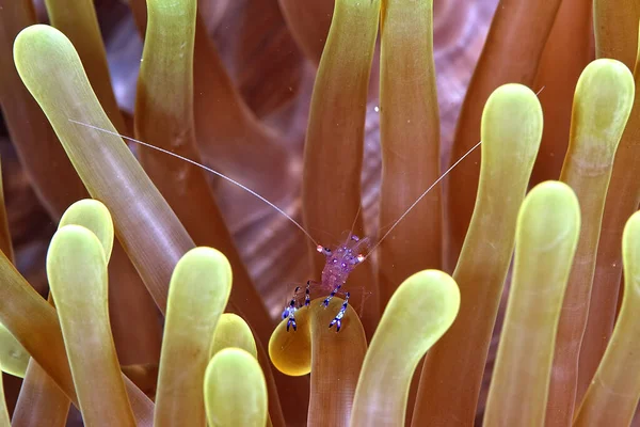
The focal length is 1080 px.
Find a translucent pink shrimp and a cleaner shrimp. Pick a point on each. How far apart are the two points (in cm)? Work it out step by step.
Translucent pink shrimp: at (332, 278), depth ≈ 10.6 cm
Cleaner shrimp: at (334, 256), depth ≈ 10.0 cm
Offset in the image plane ≈ 0.2 cm
Depth offset = 10.6 - 10.0 = 0.6 cm
Total distance = √(offset in the image plane² + depth offset²) = √(0.2² + 0.6²) = 0.6 cm
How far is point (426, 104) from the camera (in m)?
0.092
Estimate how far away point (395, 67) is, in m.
0.091
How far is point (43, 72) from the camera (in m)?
0.087
